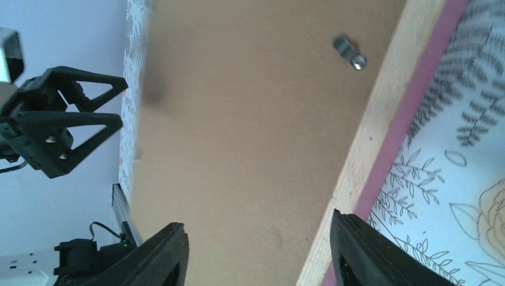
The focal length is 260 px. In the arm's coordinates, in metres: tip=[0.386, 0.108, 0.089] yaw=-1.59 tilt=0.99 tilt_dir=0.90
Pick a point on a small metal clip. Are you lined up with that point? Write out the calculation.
Small metal clip: pixel (351, 55)
Where the gripper would land if lowered straight down: (369, 212)
Error right in the image ≈ -0.004 m
Error up in the image ≈ 0.091 m
Image right, in the arm's axes = (cos(yaw), sin(yaw)) = (cos(-1.59), sin(-1.59)) = (-0.019, -1.000)
Image up, in the arm's axes = (-sin(yaw), cos(yaw)) = (1.000, -0.019)
Move = error right × image right + error up × image up = -0.004 × (-0.019, -1.000) + 0.091 × (1.000, -0.019) = (0.091, 0.002) m
Target = tip + move = (0.386, 0.108) + (0.091, 0.002) = (0.477, 0.110) m
Distance to move = √(0.091² + 0.002²) = 0.091 m
Lined up (within 0.02 m)? 0.091 ≥ 0.02, so no
